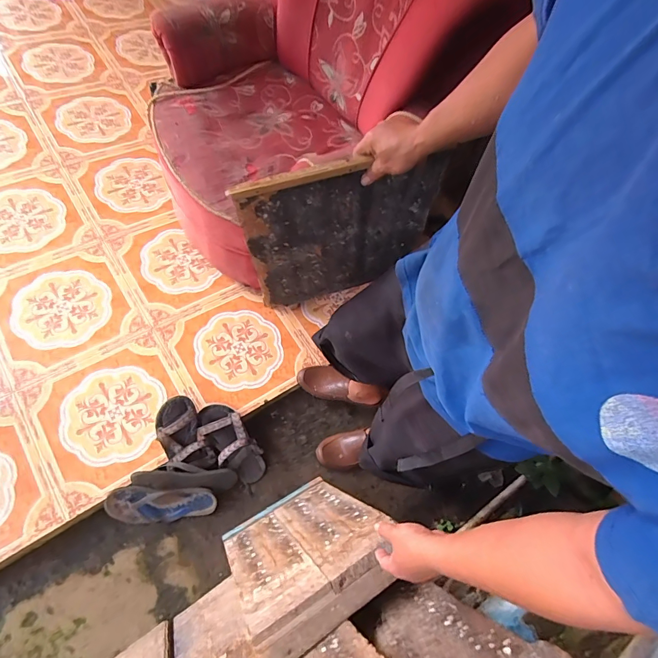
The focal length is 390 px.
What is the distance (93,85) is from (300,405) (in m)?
1.59

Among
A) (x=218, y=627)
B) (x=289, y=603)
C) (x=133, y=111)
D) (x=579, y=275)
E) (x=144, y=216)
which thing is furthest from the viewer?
(x=133, y=111)

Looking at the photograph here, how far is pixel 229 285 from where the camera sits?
1361 mm

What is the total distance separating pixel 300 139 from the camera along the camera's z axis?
1164 millimetres

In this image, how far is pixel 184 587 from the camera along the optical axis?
3.336 feet

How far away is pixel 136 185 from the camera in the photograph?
1474 mm

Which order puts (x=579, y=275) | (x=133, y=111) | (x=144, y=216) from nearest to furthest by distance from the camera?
(x=579, y=275)
(x=144, y=216)
(x=133, y=111)

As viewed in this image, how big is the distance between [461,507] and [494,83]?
1147 mm

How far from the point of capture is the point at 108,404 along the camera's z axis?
1129mm

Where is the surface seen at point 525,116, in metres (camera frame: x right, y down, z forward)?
(0.129, -0.140, 0.255)

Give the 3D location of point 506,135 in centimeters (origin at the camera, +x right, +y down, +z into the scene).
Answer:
(12.7, -13.8, 27.6)

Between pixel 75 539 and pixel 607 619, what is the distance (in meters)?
1.17

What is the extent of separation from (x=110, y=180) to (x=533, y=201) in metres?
1.60

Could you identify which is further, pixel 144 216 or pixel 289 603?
pixel 144 216

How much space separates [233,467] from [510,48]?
1091mm

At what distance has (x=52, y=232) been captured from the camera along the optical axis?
1.34 metres

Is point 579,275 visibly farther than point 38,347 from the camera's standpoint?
No

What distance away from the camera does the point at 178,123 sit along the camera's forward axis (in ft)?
3.66

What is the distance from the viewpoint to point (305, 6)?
1.15 metres

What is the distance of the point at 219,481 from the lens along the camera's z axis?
3.614 feet

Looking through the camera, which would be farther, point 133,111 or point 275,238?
point 133,111

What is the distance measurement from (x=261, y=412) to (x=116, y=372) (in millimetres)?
451

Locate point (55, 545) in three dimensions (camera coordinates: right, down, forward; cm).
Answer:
(-70.1, 55.5, 99.4)
